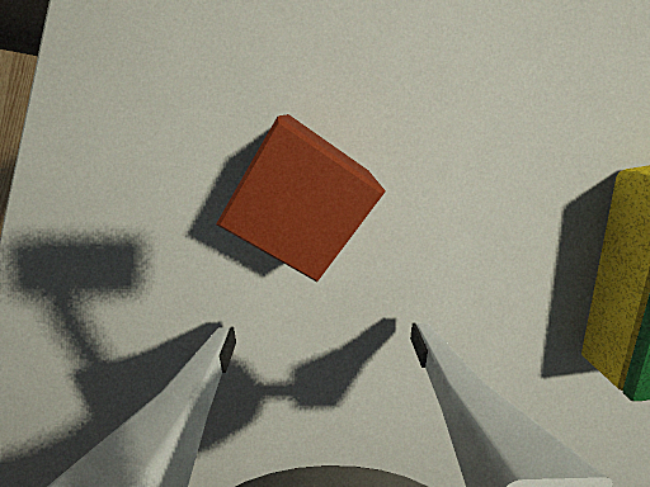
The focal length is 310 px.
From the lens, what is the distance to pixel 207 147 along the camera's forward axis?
0.142 metres

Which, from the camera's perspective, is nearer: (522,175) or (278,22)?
(278,22)

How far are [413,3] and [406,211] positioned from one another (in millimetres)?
85

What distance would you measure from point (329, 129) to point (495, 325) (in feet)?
0.477

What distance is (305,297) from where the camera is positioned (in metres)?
0.174

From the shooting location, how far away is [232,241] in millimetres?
160

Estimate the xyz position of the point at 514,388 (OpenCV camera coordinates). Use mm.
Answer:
(123, 94, 204)

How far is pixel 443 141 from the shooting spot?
0.469 ft

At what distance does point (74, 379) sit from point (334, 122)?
217 millimetres

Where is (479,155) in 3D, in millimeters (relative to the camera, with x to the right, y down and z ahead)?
(71, -41, 146)

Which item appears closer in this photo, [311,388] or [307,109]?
[307,109]

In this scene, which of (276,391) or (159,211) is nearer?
(159,211)

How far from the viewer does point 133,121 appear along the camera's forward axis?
13.7cm

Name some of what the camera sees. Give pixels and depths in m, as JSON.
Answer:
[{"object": "cube", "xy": [300, 198], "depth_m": 0.108}]

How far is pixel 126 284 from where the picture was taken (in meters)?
0.169

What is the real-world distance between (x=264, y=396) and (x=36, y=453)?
6.70 inches

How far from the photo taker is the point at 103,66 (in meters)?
0.129

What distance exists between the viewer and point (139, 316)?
0.177 m
